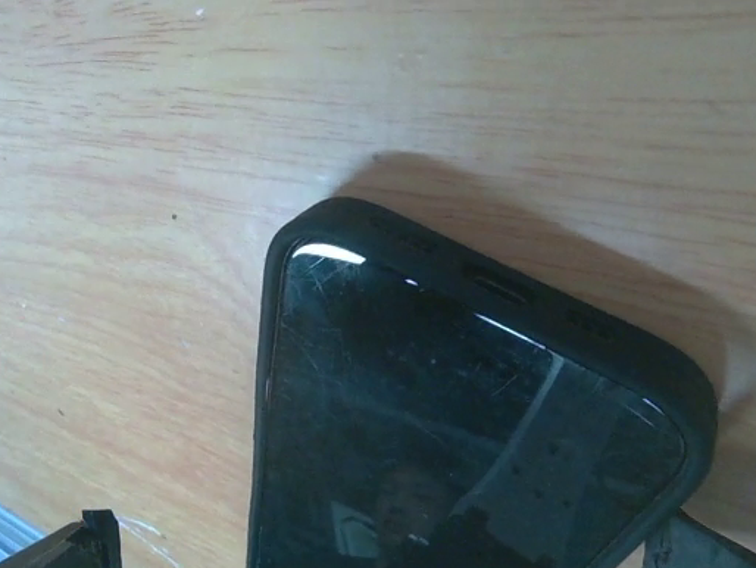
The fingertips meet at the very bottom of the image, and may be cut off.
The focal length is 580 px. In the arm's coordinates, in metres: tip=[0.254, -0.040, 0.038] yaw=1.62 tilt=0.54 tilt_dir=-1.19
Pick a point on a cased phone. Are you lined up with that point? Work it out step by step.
Cased phone: pixel (466, 484)
Going straight down, the gripper lands at: (422, 485)
Error right in the image: about 0.008 m
Error up in the image: about 0.005 m
Image right, in the arm's axes = (cos(yaw), sin(yaw)) = (cos(1.62), sin(1.62)) = (-0.049, 0.999)
Image up, in the arm's axes = (-sin(yaw), cos(yaw)) = (-0.999, -0.049)
Move = error right * image right + error up * image up = 0.008 * (-0.049, 0.999) + 0.005 * (-0.999, -0.049) = (-0.005, 0.008) m
Goal = tip + move = (0.254, -0.040) + (-0.005, 0.008) = (0.249, -0.032) m
Length of the move = sqrt((-0.005)^2 + 0.008^2) = 0.009 m
Lined up (within 0.02 m)? 0.009 < 0.02, so yes
